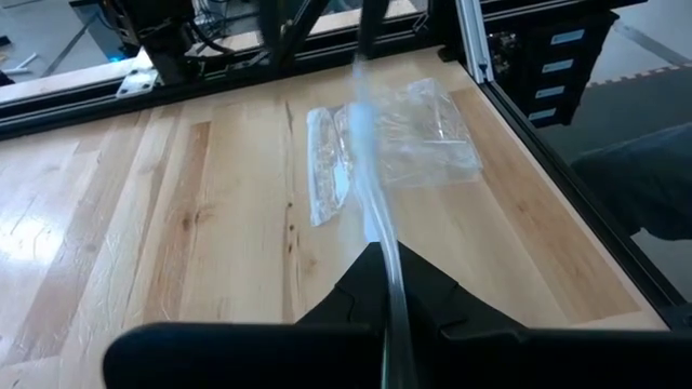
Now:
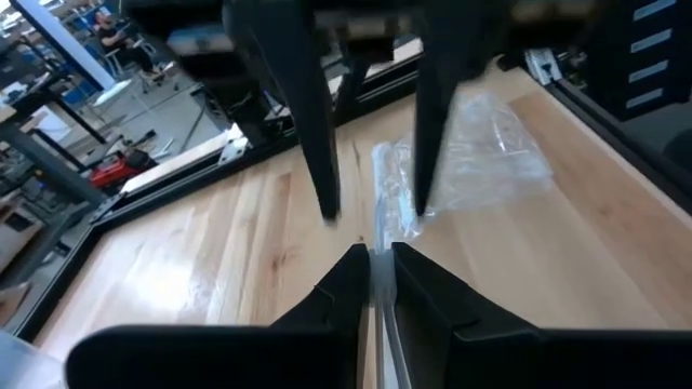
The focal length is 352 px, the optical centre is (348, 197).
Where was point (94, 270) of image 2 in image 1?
out of view
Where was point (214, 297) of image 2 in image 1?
[103, 253]
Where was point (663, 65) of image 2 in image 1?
[561, 89]
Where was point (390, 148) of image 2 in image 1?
[328, 115]
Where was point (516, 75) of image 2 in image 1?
[455, 68]
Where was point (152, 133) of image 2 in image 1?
[6, 41]
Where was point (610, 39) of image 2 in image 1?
[531, 56]
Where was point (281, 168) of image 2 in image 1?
[199, 114]
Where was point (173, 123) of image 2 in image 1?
[39, 35]
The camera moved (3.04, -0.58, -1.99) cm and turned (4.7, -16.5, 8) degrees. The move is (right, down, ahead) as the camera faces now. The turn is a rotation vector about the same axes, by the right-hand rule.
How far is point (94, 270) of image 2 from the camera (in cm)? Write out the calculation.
Same point in image 1: out of view, so can't triangulate
Depth by eye ≈ 55.2 cm
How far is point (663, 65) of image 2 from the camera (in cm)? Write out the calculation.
Same point in image 1: (561, 89)
Lens distortion: small
Without the rotation = (561, 89) rotated by (-4.7, 16.5, -8) degrees = (702, 54)
Disparity in x = 702 − 663 = 39 px
Pixels from centre = 702 − 348 = 354 px
Depth = (focal length × move right − pixels from centre × move ahead) / disparity = (352 × 3.04 − 354 × (-1.99)) / 39 = (1070.08 − (-704.46)) / 39 = 1774.54 / 39 = 45.5 cm
